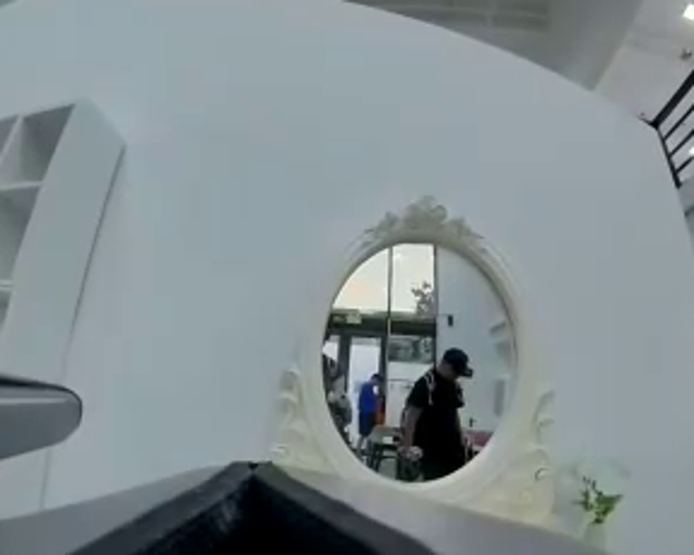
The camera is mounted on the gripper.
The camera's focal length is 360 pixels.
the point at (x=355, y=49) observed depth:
1204 millimetres
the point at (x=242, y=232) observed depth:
964 millimetres
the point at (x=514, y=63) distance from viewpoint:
1208 millimetres
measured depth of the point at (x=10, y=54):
1387 millimetres
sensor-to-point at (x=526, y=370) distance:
818 millimetres
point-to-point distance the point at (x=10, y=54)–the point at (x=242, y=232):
2156 millimetres
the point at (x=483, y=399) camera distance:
842 millimetres
